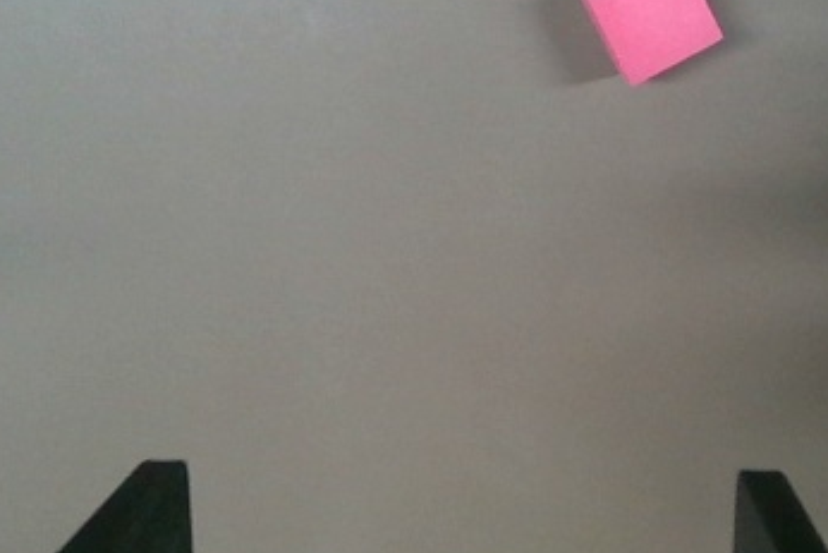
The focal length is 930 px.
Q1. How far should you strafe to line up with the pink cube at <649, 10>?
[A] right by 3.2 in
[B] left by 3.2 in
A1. [A] right by 3.2 in

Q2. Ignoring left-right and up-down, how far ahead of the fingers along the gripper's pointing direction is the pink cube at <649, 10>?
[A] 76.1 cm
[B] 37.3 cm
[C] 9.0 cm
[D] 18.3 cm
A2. [B] 37.3 cm

